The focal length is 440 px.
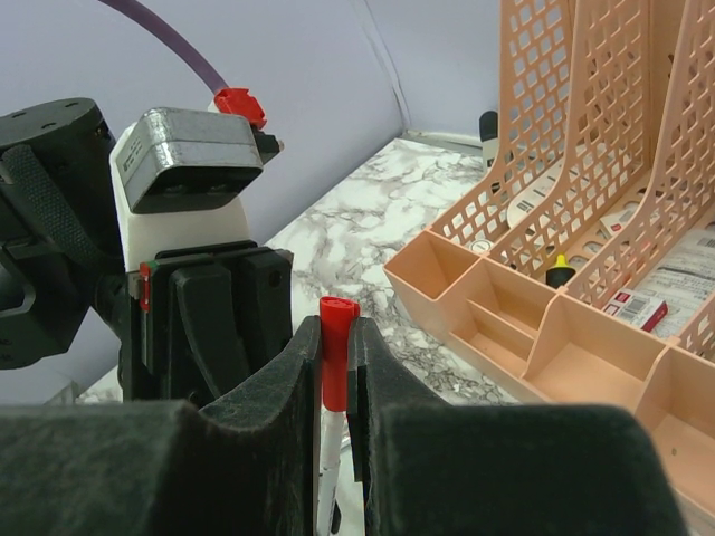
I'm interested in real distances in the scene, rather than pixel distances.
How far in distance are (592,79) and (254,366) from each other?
0.378 m

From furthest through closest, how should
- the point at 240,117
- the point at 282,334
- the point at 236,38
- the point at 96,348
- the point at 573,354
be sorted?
the point at 96,348, the point at 236,38, the point at 573,354, the point at 282,334, the point at 240,117

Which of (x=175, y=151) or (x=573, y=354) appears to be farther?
(x=573, y=354)

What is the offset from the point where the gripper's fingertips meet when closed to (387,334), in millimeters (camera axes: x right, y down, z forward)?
(38, 55, 351)

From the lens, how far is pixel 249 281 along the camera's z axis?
192 mm

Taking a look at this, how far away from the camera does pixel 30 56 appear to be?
538mm

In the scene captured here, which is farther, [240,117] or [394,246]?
[394,246]

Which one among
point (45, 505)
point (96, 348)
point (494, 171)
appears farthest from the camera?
point (96, 348)

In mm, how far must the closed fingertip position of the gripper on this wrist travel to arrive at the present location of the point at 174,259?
78

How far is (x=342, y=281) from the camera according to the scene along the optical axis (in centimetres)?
59.9

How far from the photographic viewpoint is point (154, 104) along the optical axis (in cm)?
62.6

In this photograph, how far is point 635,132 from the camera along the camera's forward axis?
0.452 meters

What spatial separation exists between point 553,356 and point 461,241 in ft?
0.549

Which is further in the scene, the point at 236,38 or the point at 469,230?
the point at 236,38

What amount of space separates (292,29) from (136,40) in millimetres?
229

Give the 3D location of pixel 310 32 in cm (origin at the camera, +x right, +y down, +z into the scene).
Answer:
(-8.0, -38.2, 70.3)

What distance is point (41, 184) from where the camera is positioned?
19.7cm

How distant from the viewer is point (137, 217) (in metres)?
0.172

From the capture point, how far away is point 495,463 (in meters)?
0.032

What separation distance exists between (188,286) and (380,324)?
0.364 m

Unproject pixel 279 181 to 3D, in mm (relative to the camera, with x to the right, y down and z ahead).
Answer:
(-140, -155, 772)

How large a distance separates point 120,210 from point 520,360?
34.2 centimetres

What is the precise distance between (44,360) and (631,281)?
0.802m

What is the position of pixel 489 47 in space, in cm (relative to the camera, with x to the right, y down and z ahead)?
(17.0, -29.0, 56.8)

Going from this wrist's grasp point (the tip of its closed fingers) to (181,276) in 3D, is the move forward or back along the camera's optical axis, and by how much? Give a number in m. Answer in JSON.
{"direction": "forward", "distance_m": 0.020}

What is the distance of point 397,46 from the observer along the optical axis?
72.3 centimetres

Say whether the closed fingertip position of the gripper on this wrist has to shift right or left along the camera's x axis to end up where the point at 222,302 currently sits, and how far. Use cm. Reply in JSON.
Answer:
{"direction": "left", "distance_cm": 4.9}
